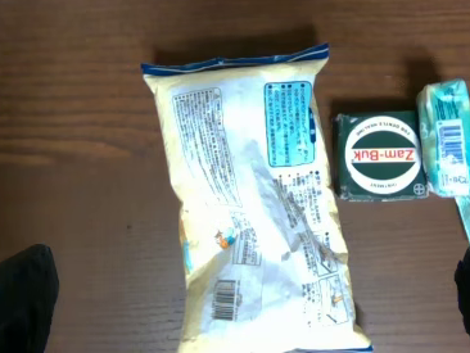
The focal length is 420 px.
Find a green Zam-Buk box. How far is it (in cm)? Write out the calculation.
Pixel: (376, 141)
Endpoints: (378, 114), (383, 201)
Apparent span = sqrt((383 - 378)**2 + (201 - 114)**2) = 87 px
Actual span ~ 6.2 cm
Depth = focal length * actual span / apparent span = 420 * 6.2 / 87 = 29.9 cm
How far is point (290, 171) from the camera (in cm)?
29.5
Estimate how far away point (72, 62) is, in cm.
33.1
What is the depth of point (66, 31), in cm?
33.4
